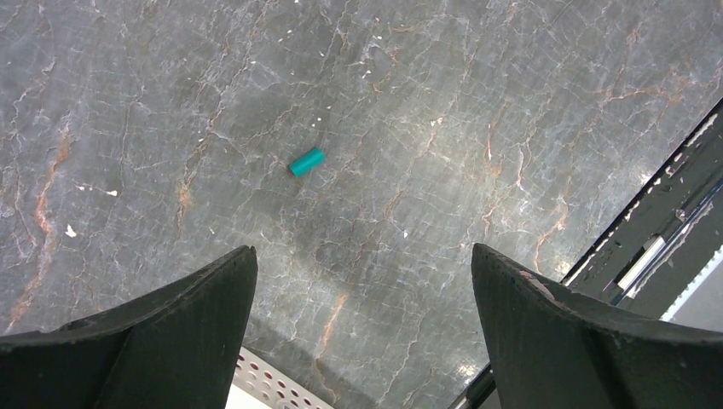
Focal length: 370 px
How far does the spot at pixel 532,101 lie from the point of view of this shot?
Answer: 35.4 centimetres
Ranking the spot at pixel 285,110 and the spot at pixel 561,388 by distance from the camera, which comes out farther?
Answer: the spot at pixel 285,110
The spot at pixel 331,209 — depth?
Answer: 33.7 centimetres
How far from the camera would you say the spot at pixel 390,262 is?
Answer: 35.1 centimetres
